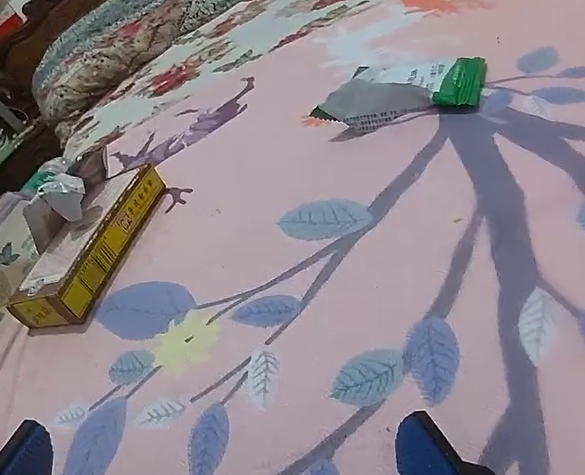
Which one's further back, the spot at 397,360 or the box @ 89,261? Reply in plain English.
Of the pair the spot at 397,360 and the box @ 89,261, the one farther out is the box @ 89,261.
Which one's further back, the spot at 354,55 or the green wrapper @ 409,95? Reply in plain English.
Of the pair the spot at 354,55 and the green wrapper @ 409,95, the one farther out is the spot at 354,55.
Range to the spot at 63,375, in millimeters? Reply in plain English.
The range from the camera to the spot at 63,375 is 199 mm.
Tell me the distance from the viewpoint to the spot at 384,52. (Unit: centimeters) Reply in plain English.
The spot at 384,52 has a depth from the camera of 33.6 cm.
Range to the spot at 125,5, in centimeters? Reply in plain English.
The camera sees the spot at 125,5 at a depth of 169.2 cm.
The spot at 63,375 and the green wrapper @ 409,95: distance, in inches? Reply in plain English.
The straight-line distance between the spot at 63,375 and the green wrapper @ 409,95 is 9.0 in.
